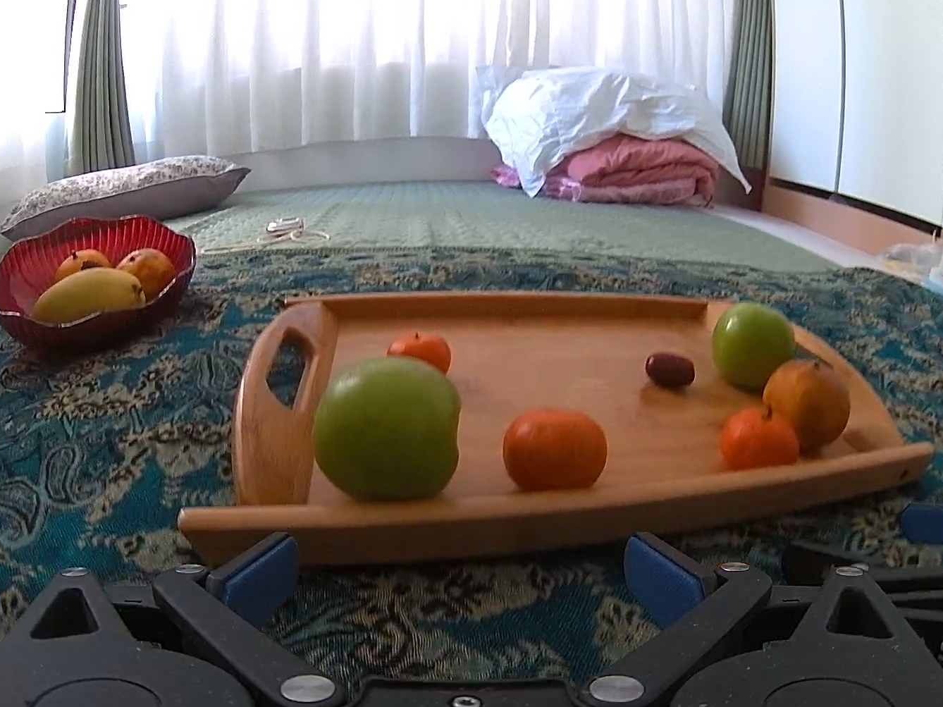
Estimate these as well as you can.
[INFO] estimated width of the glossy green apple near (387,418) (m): 0.05
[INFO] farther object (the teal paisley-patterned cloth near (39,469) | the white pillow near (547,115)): white pillow
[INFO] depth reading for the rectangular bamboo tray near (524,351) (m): 0.34
